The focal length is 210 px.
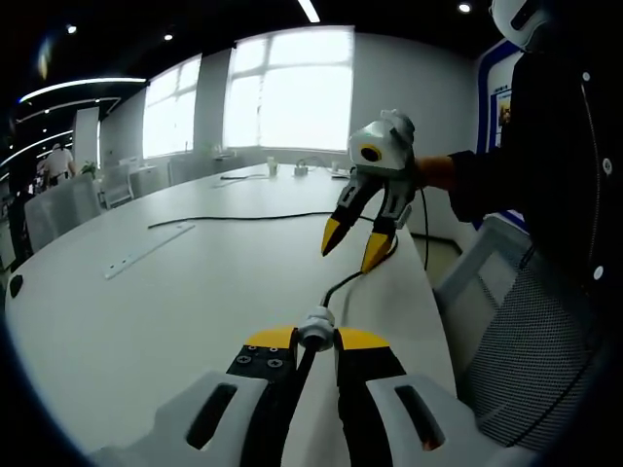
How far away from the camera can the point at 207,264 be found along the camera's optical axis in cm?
34.7

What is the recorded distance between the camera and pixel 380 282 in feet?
1.102

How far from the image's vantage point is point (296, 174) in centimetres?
138.0

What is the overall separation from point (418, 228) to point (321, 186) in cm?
182.5

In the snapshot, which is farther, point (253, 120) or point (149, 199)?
point (253, 120)

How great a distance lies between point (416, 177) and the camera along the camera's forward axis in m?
0.268

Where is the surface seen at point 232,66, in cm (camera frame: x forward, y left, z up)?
(208.5, 121.8, 248.2)

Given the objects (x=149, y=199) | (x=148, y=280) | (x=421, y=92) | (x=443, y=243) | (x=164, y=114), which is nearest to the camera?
(x=148, y=280)

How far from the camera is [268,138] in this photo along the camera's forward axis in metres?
2.441

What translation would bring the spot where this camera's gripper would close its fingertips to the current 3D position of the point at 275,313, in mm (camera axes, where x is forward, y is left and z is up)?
(144, 56, -47)

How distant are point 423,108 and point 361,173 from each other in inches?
89.31

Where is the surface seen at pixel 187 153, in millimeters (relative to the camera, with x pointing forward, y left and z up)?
(2789, 2146, 1380)

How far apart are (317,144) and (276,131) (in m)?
0.574

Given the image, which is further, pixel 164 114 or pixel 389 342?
pixel 164 114

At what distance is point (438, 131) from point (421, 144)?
269mm

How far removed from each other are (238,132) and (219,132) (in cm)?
32.6

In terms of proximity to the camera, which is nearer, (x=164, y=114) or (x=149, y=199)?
(x=149, y=199)

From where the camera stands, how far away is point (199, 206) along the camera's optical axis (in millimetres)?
647

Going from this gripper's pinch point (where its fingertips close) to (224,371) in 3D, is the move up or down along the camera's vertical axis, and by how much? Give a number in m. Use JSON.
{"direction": "down", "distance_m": 0.086}

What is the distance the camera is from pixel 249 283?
311 mm

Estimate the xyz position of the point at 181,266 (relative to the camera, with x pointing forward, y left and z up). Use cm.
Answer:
(32.9, 25.3, -5.9)

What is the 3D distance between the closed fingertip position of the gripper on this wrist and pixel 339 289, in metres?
0.206

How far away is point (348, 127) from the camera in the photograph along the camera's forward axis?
6.991 ft

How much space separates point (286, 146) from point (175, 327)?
254.9 cm

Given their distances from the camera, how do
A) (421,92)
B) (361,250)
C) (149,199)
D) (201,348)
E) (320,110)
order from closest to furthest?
(201,348), (361,250), (149,199), (421,92), (320,110)

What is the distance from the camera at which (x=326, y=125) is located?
2193mm

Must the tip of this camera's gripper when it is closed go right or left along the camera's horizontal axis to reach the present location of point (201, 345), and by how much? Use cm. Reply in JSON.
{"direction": "left", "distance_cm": 13.8}
